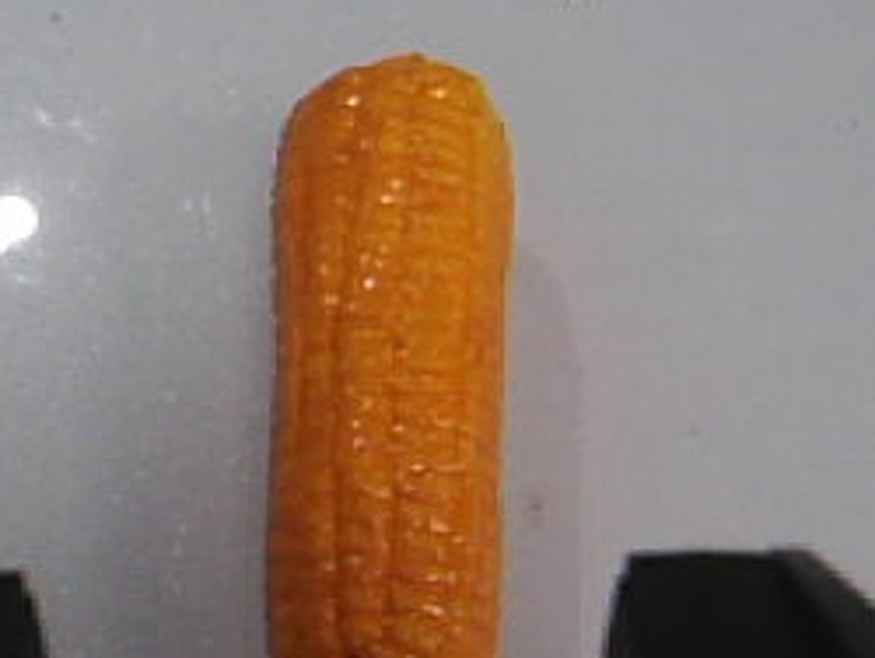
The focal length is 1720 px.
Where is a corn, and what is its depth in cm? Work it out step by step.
Position in the image: (393, 190)
Opposite edges: (274, 442), (498, 449)
Size in pixels = √((498 − 274)² + (449 − 442)²) = 224 px
Actual size ≈ 3.6 cm
Distance = focal length × actual size ÷ size in pixels = 1720 × 3.6 ÷ 224 = 27.6 cm
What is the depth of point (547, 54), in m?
0.36
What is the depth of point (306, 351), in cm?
27.9
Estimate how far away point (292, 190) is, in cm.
29.6
